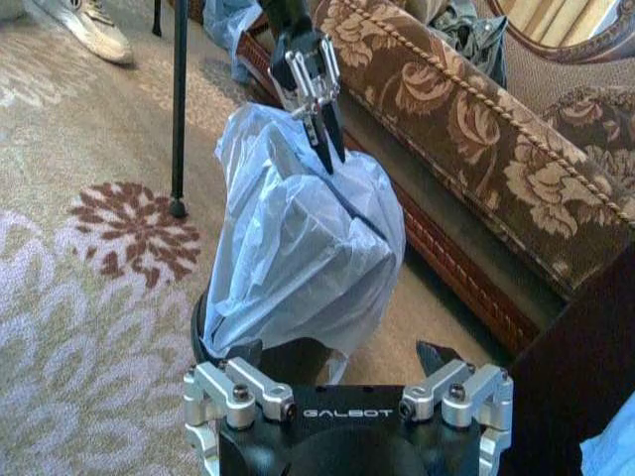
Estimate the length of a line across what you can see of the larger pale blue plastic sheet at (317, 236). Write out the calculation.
Real span: about 23.0 cm
Edge pixels: (223, 230), (404, 242)
Apparent span = sqrt((404 - 223)^2 + (242 - 230)^2) = 181 px
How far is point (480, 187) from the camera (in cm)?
79.4
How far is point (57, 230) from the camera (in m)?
0.491
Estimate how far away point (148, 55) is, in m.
1.050
